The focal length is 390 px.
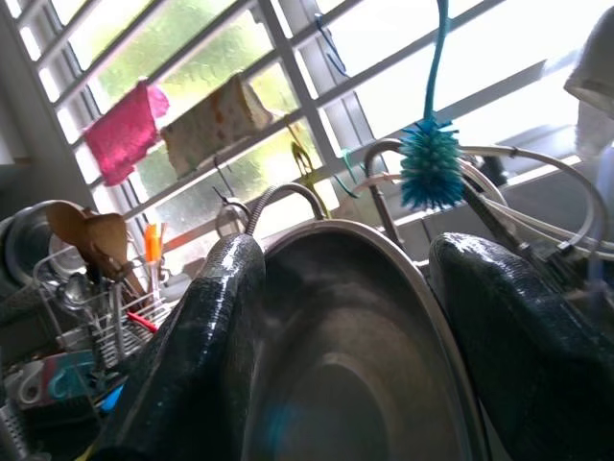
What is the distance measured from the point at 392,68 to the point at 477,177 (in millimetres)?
205

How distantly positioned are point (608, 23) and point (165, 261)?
0.85 metres

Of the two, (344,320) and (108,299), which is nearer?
(344,320)

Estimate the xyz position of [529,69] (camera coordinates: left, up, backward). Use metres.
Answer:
(-0.290, 0.203, -0.496)

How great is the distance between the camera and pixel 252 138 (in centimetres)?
69.9

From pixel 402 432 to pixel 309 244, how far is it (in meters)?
0.07

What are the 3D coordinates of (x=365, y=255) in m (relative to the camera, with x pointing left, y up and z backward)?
(-0.018, -0.010, -0.122)

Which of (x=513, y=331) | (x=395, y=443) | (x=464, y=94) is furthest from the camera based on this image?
(x=464, y=94)

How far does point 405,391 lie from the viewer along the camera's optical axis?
11.4 centimetres

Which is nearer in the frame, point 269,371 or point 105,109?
point 269,371

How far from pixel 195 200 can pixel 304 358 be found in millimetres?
695

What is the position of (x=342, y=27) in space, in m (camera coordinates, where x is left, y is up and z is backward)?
(-0.057, 0.317, -0.611)

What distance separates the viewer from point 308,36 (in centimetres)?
62.1

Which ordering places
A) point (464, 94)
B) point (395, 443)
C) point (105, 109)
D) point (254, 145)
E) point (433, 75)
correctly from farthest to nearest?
point (105, 109) > point (254, 145) > point (464, 94) > point (433, 75) > point (395, 443)

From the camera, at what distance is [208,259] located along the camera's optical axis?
0.09m

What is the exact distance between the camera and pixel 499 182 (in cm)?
53.2

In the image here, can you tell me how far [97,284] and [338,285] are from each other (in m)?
0.73

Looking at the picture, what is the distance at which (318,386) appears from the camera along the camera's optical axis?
0.464 ft

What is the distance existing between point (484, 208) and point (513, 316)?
32.9 centimetres

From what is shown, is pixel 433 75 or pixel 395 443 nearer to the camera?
pixel 395 443

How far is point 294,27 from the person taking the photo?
642 mm

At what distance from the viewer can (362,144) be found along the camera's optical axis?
0.66 metres

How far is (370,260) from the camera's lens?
12.1 cm
